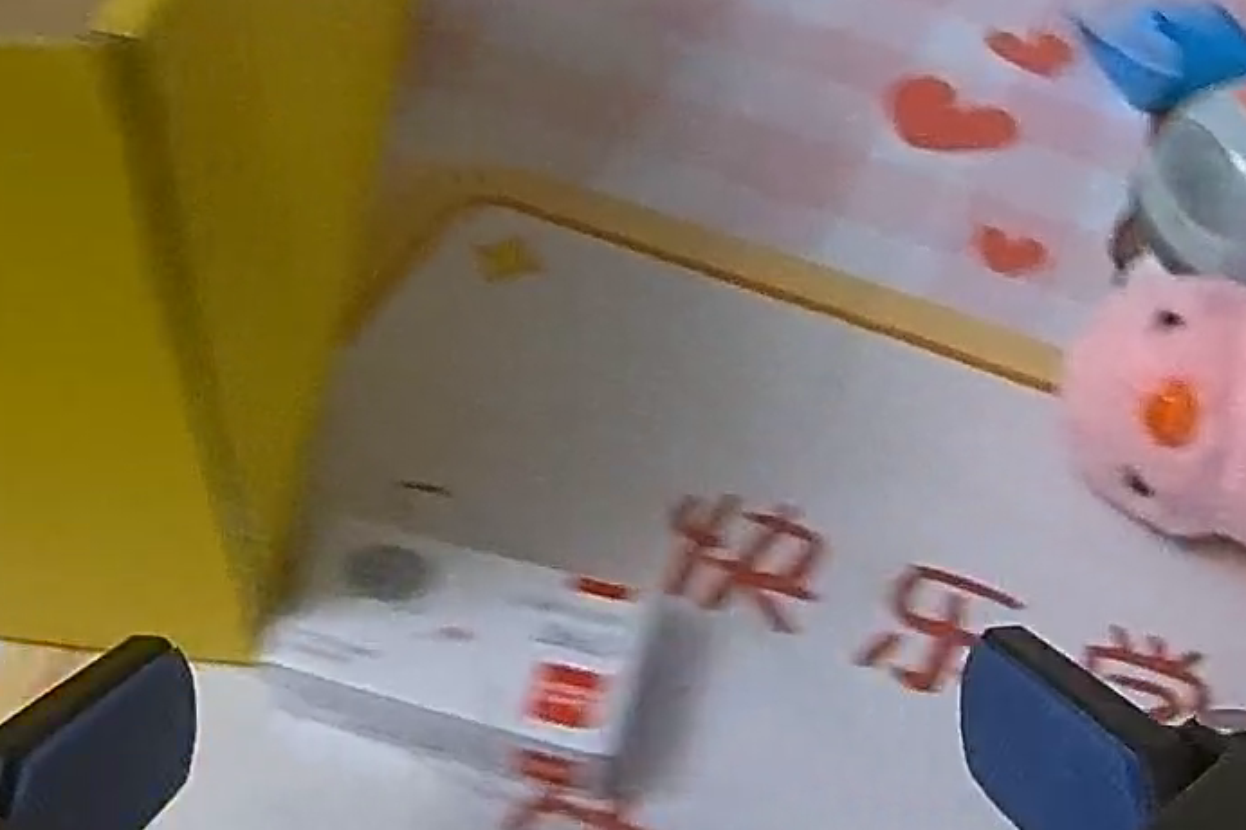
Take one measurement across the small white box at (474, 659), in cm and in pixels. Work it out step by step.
True span ~ 3.3 cm
Endpoints: (451, 760), (499, 556)
Span in the image = sqrt((499 - 451)**2 + (760 - 556)**2) = 210 px
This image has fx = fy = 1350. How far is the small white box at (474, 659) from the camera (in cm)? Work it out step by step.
Distance = focal length * true span / span in the image = 1350 * 3.3 / 210 = 21.2 cm
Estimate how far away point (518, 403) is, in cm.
25.4
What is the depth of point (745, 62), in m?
0.341
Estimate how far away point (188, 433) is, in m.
0.169
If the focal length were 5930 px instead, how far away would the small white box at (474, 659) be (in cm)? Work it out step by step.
Distance = focal length * true span / span in the image = 5930 * 3.3 / 210 = 93.2 cm
